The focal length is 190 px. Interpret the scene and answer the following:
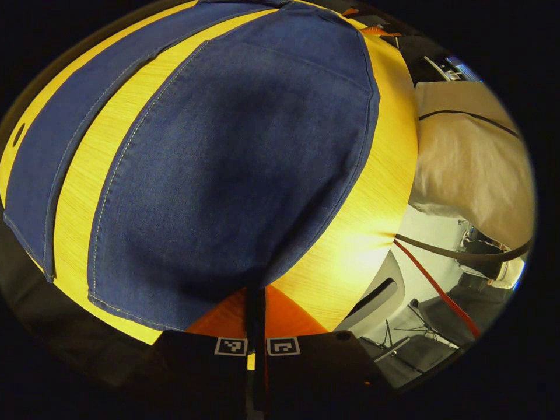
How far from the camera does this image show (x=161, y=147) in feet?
0.310

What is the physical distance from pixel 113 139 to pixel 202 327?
0.156 metres

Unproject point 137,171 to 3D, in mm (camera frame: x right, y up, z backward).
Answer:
(-90, 29, -92)

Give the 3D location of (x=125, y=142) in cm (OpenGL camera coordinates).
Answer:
(-10.5, 5.6, -8.8)

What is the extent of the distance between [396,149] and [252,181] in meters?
0.145

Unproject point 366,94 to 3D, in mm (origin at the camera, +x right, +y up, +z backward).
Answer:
(85, 121, -129)

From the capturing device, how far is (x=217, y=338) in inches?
2.33

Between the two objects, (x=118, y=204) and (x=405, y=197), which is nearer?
(x=118, y=204)

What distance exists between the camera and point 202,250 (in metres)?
0.108

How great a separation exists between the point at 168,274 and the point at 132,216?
0.051 metres

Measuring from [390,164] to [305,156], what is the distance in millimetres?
90

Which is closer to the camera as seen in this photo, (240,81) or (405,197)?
(240,81)

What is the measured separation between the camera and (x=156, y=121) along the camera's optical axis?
0.299 ft

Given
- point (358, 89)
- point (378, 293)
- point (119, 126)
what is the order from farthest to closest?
1. point (378, 293)
2. point (358, 89)
3. point (119, 126)

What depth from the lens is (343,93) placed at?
12.2 centimetres

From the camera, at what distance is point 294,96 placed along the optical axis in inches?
4.42

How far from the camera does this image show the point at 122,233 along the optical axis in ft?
0.304

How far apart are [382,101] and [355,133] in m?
0.080

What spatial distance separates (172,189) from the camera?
0.099m

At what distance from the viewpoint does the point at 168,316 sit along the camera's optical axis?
4.08 inches

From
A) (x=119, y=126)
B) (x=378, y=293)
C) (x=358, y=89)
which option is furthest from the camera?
(x=378, y=293)

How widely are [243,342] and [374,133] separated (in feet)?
0.611

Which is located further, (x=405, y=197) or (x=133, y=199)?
(x=405, y=197)
